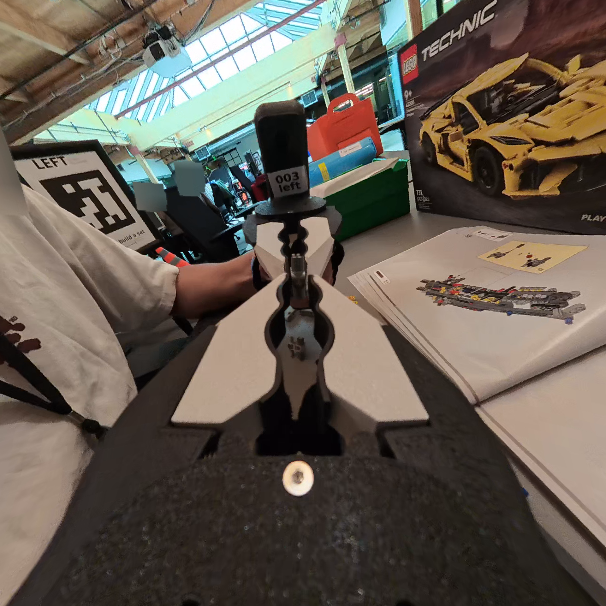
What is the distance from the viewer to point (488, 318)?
0.229 metres

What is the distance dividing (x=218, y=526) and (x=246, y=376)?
1.43 inches

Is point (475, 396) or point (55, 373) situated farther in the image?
point (55, 373)

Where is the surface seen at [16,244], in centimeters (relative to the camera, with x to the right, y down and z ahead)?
(-32.8, -6.7, 29.1)

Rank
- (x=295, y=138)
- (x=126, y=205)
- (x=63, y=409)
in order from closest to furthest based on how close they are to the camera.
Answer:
(x=295, y=138) → (x=63, y=409) → (x=126, y=205)

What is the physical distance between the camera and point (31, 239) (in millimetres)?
302

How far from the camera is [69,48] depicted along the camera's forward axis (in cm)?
346.6

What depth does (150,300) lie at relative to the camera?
1.413ft

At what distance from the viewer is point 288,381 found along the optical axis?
0.912 ft

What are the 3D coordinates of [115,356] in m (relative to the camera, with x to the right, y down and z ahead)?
(-0.251, 0.072, 0.340)

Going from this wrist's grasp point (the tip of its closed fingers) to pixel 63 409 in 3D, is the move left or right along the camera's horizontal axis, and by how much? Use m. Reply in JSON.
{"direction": "left", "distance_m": 0.233}

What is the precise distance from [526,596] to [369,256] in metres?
0.438

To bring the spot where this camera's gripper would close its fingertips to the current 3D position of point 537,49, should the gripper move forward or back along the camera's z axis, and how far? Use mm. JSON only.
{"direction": "forward", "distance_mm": 98}

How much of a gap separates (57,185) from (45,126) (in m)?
5.716

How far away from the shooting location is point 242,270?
1.389ft

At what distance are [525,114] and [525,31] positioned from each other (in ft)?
0.235

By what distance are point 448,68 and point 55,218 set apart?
0.566 m

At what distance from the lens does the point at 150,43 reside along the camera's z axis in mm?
3472

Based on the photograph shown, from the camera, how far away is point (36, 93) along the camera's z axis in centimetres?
393.3

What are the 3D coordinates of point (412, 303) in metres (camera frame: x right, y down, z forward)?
(0.128, 0.001, 0.297)

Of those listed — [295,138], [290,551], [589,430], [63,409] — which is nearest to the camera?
[290,551]

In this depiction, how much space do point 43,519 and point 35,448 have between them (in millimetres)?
57

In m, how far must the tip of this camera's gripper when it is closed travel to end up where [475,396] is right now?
0.149

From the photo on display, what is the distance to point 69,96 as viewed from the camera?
3.994 meters

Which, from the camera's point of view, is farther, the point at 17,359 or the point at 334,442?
the point at 17,359

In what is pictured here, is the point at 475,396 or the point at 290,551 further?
the point at 475,396

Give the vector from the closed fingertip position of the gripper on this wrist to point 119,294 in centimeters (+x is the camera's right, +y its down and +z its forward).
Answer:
(-28.8, 0.2, 24.7)
